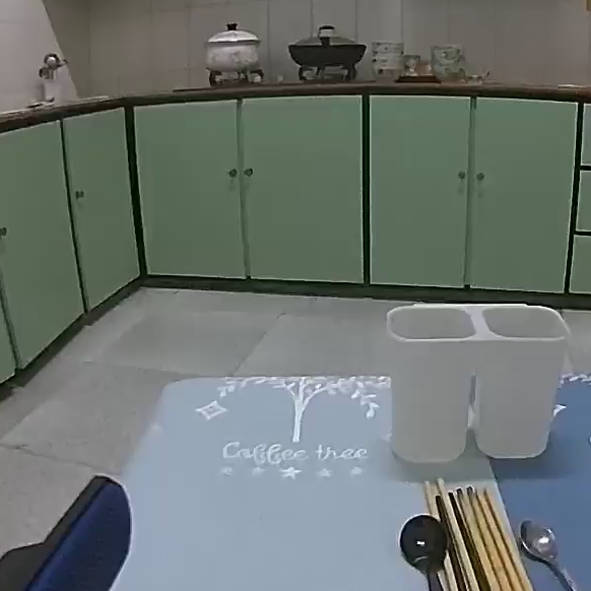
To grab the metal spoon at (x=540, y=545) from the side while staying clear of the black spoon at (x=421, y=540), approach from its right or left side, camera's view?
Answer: right
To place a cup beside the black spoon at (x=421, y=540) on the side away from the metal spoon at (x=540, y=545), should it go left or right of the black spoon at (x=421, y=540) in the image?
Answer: left
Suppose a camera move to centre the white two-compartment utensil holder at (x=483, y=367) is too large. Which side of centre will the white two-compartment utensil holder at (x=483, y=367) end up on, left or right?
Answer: left
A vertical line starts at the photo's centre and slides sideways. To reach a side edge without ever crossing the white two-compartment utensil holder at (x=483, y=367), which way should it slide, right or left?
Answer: left
